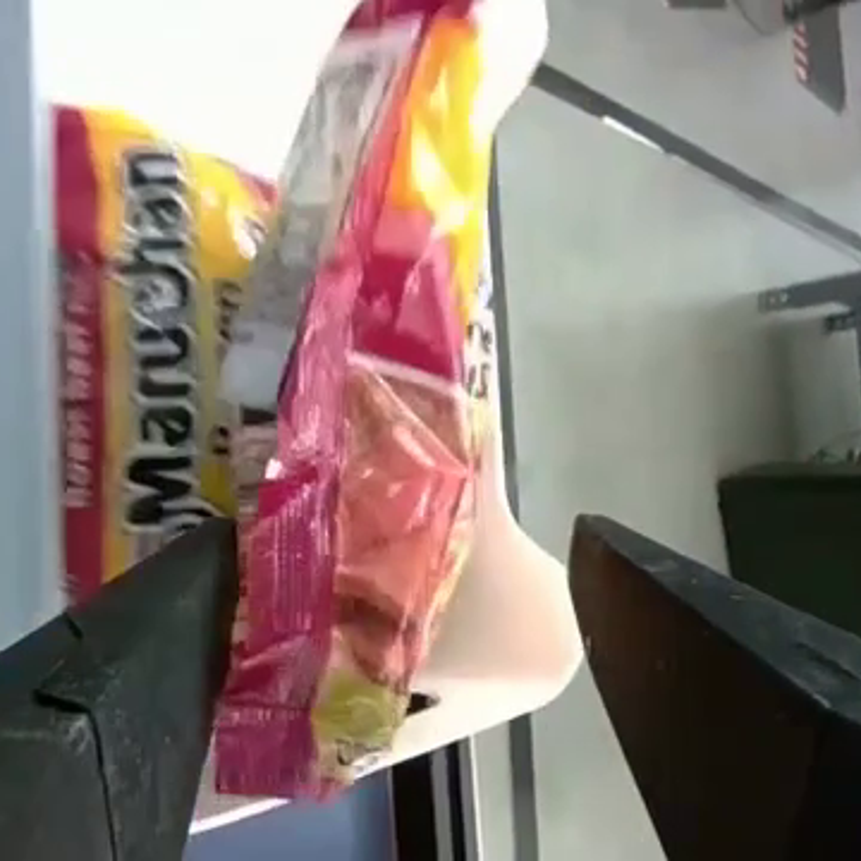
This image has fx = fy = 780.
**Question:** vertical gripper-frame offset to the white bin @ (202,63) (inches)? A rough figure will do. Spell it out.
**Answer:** three inches up

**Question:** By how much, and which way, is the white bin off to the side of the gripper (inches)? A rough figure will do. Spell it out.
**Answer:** two inches left

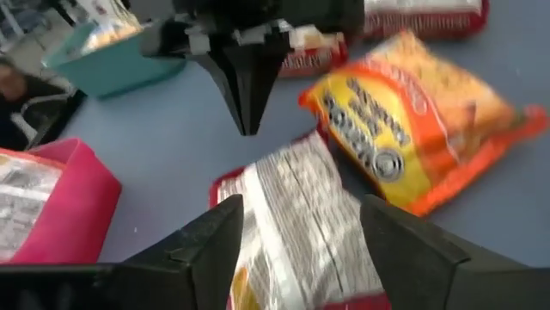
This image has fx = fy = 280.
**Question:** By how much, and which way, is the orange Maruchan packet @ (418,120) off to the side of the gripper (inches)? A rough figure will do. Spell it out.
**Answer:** three inches right

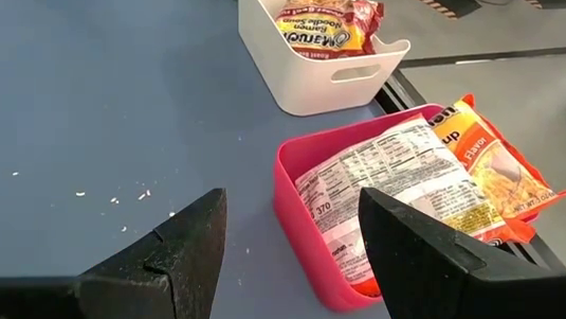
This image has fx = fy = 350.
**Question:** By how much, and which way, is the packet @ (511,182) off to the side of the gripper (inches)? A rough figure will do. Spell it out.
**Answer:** seven inches right

